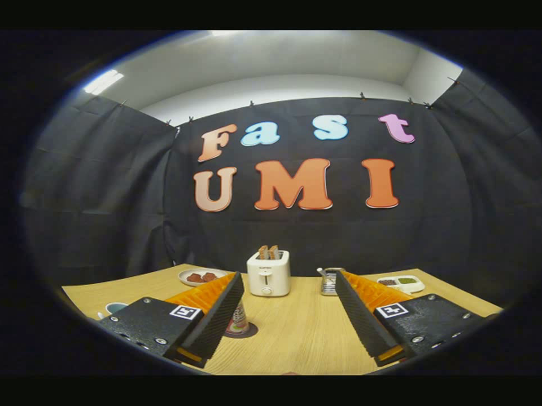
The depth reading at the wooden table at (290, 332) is 13 inches.
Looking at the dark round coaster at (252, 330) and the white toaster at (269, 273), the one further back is the white toaster.
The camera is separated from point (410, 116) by 29 inches.
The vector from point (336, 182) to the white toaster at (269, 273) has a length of 22 inches.
